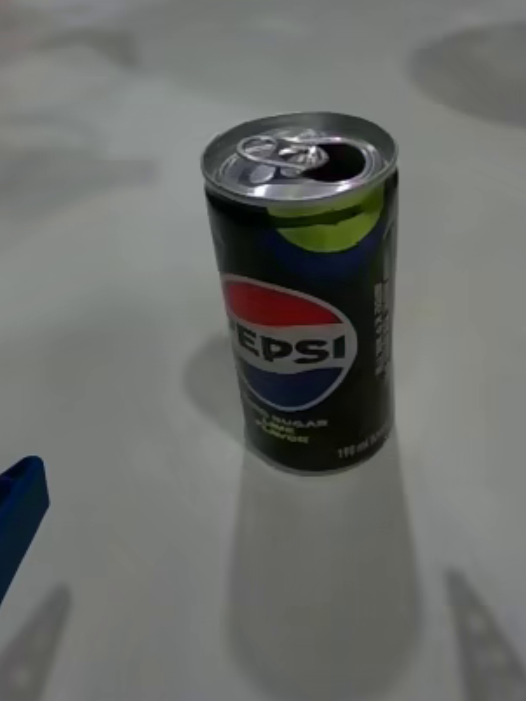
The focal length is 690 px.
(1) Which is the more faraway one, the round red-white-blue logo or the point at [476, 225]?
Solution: point at [476, 225]
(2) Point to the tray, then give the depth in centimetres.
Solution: tray not found
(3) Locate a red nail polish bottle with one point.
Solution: no red nail polish bottle in this image
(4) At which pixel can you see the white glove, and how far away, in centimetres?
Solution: not in this picture
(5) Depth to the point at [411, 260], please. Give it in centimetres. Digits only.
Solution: 31
